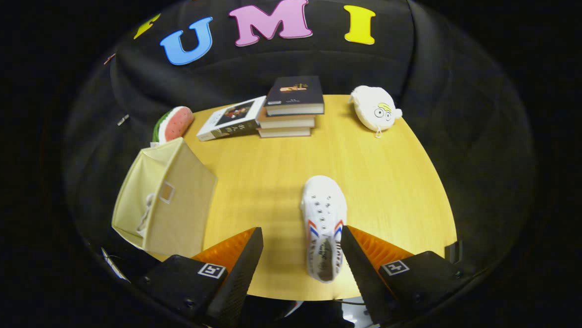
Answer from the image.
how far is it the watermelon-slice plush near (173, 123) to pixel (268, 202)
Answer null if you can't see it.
54.2 cm

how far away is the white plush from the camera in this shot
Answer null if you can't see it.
41.4 cm

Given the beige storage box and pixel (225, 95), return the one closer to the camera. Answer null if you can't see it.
the beige storage box

